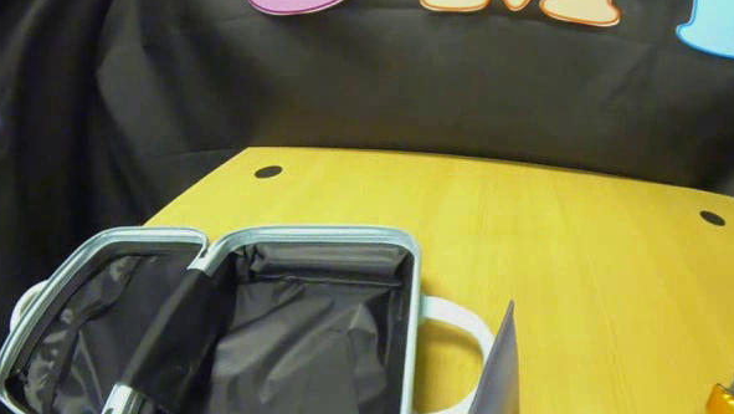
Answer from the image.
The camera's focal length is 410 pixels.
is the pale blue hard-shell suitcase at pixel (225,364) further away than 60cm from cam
No
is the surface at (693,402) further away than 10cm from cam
Yes
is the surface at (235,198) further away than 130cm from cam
No
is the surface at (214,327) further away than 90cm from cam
No
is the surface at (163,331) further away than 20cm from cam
Yes
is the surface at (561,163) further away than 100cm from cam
No
